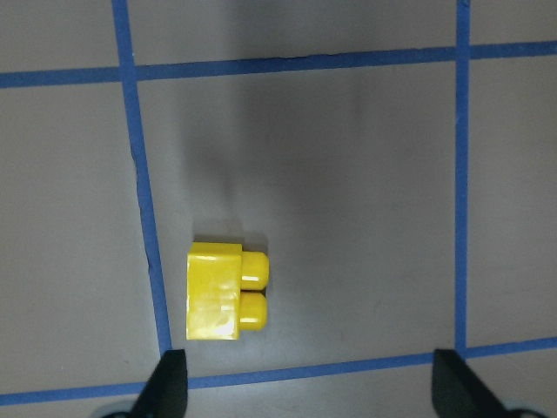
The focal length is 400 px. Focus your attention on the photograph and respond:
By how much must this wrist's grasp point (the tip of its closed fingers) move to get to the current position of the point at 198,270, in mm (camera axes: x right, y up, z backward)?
(-68, 17, -116)

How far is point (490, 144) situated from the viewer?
11.94 inches

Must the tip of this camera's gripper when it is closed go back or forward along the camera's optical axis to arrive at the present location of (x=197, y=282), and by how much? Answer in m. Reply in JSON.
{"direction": "forward", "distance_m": 0.117}

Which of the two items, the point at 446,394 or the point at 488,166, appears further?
the point at 488,166

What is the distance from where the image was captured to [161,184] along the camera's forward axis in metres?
0.294

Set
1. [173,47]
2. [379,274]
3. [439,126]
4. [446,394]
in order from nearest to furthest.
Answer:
1. [446,394]
2. [173,47]
3. [439,126]
4. [379,274]

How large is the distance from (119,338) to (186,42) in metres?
0.226

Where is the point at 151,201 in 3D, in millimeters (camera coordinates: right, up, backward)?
(-94, 7, -296)

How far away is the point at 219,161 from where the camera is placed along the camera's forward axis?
29.3cm

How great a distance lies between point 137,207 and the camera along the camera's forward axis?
296mm

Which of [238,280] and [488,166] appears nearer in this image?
[238,280]

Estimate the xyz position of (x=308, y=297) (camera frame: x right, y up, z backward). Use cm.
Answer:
(2.2, -6.8, -31.8)

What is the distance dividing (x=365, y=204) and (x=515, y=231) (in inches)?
4.87

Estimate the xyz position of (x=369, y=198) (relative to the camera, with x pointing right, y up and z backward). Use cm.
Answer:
(6.7, 0.9, -30.6)

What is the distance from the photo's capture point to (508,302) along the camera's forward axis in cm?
33.1

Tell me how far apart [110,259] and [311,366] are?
179mm

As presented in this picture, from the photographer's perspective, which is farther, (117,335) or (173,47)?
(117,335)

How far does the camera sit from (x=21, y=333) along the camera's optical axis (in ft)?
1.008

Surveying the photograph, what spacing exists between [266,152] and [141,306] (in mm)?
152

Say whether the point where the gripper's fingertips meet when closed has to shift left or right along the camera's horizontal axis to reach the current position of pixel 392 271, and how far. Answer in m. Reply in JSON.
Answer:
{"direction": "right", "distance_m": 0.075}

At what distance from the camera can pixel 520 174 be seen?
0.310m

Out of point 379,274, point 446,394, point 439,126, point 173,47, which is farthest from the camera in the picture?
point 379,274

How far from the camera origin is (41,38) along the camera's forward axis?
0.268 metres

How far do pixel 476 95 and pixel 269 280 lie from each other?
0.207 m

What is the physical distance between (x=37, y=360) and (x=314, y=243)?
0.233m

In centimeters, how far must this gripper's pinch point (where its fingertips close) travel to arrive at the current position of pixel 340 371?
19.1

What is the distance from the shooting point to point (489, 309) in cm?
33.1
